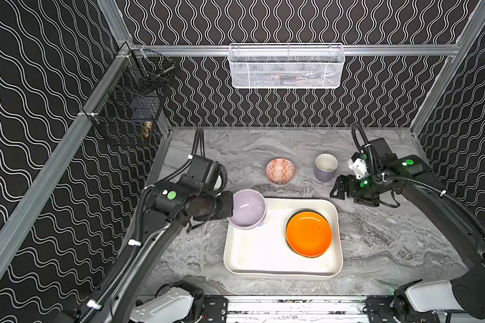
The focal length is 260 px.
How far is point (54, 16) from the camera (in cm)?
64.1
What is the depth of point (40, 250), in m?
0.593
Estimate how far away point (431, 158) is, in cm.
114.8
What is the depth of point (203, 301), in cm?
69.4
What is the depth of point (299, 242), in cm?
85.9
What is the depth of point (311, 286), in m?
0.805
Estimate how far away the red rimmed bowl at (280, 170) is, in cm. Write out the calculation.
Actual span: about 12.6 cm
Edge pixels: (269, 159), (291, 182)
Span in the image = sqrt((291 - 269)^2 + (182 - 159)^2) = 32 px
Distance = focal length * actual span / span in the image = 260 * 12.6 / 32 = 102.4 cm
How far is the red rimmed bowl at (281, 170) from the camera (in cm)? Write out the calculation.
Actual span: about 10.8 cm
Edge pixels: (271, 179), (291, 160)
Span in the image = sqrt((291 - 271)^2 + (179 - 160)^2) = 28 px
Distance = focal length * actual span / span in the image = 260 * 10.8 / 28 = 100.3 cm
